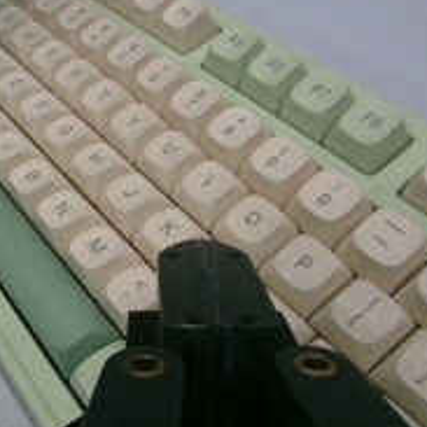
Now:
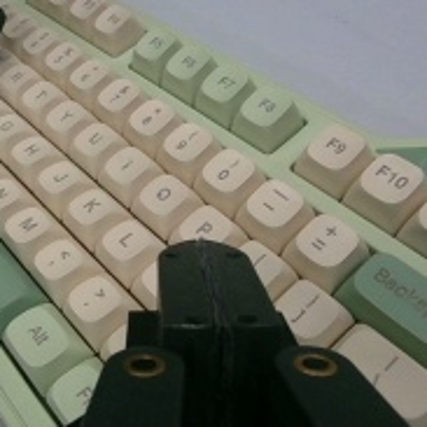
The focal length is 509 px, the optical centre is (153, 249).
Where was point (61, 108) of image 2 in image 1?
[129, 111]
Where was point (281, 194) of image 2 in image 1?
[395, 227]
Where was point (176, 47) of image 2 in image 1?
[259, 48]
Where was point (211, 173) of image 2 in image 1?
[309, 197]
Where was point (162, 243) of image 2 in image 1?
hidden
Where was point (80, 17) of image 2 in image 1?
[145, 8]
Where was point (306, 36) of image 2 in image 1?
[386, 35]
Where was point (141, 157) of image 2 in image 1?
[223, 173]
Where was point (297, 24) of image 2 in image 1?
[375, 22]
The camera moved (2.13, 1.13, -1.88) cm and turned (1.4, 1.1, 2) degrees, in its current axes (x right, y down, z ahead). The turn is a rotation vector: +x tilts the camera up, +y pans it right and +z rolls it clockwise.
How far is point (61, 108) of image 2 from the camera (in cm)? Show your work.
Match in image 1: (129, 111)
Lens distortion: small
Without the rotation = (129, 111) rotated by (-1.4, -1.1, -2) degrees = (115, 125)
Disparity in x = 115 - 61 = 54 px
Pixels from centre = 115 - 153 = -38 px
Depth = (focal length * move right - pixels from centre * move ahead) / disparity = (509 * 2.13 - (-38) * (-1.88)) / 54 = (1084.17 - 71.44) / 54 = 1012.73 / 54 = 18.8 cm
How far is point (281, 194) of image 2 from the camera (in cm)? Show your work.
Match in image 1: (395, 227)
Lens distortion: small
Without the rotation = (395, 227) rotated by (-1.4, -1.1, -2) degrees = (382, 231)
Disparity in x = 382 - 281 = 101 px
Pixels from centre = 382 - 153 = 229 px
Depth = (focal length * move right - pixels from centre * move ahead) / disparity = (509 * 2.13 - 229 * (-1.88)) / 101 = (1084.17 - (-430.52)) / 101 = 1514.69 / 101 = 15.0 cm
